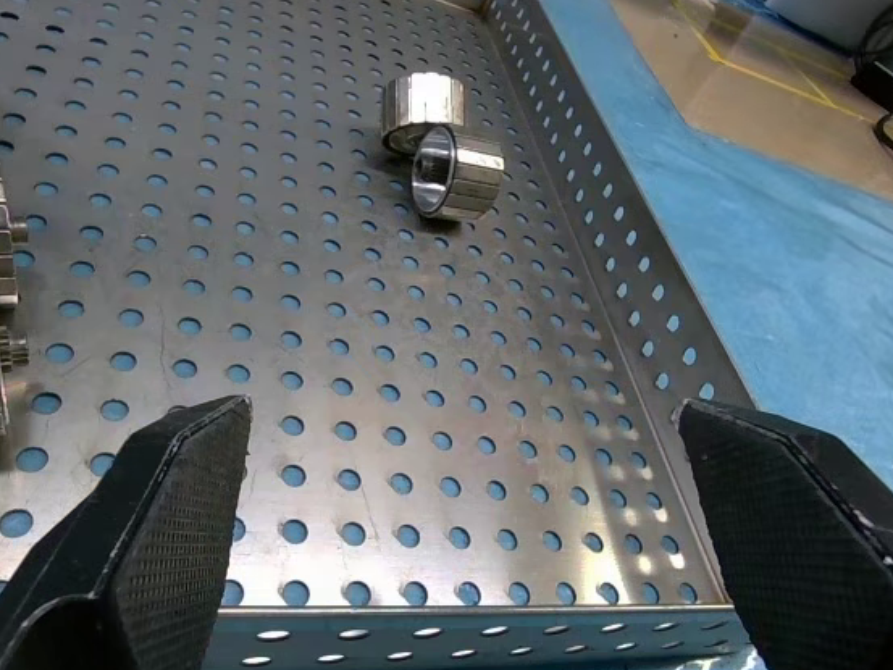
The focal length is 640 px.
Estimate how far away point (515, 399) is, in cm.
20.8
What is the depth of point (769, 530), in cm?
7.7
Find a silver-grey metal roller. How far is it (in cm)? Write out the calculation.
Position in the image: (420, 100)
Endpoints: (381, 114), (469, 114)
Size in the image = 469 - 381 = 88 px
Real size ≈ 3.4 cm
Depth = focal length × real size / size in the image = 640 × 3.4 / 88 = 24.7 cm
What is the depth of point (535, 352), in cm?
22.7
